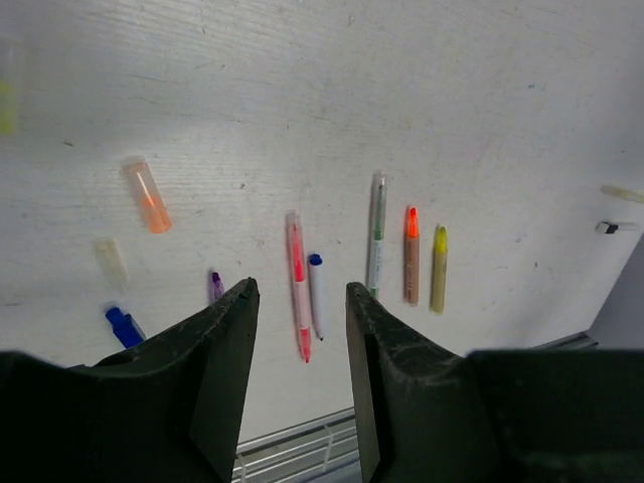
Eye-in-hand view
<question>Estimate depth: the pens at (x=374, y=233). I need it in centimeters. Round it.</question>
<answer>32 cm.</answer>
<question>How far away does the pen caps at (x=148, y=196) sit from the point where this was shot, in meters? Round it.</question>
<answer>0.22 m.</answer>
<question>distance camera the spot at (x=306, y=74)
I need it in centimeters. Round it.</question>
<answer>24 cm.</answer>
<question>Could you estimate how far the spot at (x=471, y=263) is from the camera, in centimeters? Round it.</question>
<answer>41 cm.</answer>
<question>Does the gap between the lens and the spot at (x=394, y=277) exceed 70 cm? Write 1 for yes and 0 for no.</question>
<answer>0</answer>
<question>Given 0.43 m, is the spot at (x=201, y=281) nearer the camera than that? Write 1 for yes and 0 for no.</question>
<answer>1</answer>
